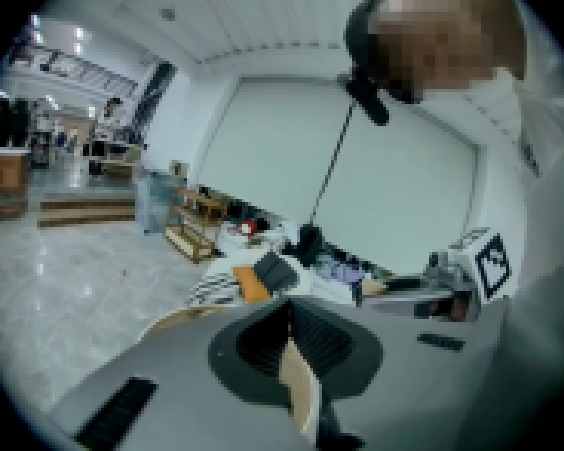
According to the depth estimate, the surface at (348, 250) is 140.7 centimeters from the camera.
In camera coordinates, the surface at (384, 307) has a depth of 11.8 centimeters.
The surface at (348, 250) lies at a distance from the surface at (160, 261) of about 192.3 centimeters.
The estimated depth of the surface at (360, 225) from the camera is 135.2 centimeters.
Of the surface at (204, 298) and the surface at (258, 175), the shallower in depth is the surface at (204, 298).
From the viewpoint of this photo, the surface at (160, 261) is 114.9 centimeters away.
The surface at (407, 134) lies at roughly 107.5 centimeters from the camera.
